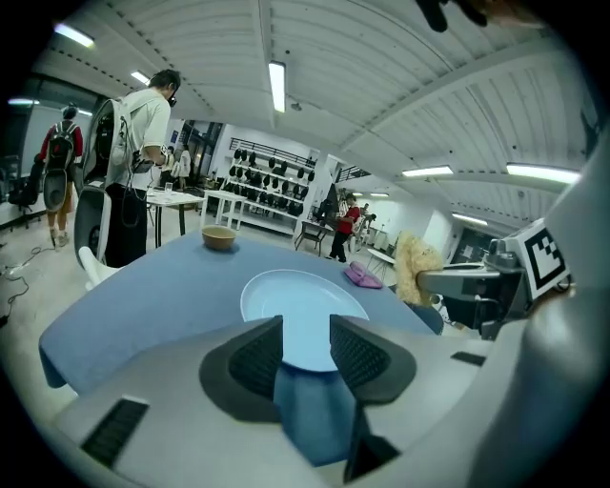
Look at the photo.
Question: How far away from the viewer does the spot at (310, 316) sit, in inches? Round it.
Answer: ~10 inches

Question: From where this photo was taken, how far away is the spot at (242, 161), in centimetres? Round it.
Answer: ~281 centimetres

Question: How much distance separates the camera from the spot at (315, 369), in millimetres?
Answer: ~156 millimetres

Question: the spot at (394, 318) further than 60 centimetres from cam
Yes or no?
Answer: no

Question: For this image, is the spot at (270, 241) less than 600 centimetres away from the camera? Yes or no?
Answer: yes

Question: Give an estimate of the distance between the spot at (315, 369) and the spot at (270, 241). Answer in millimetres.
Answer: ~2794 millimetres

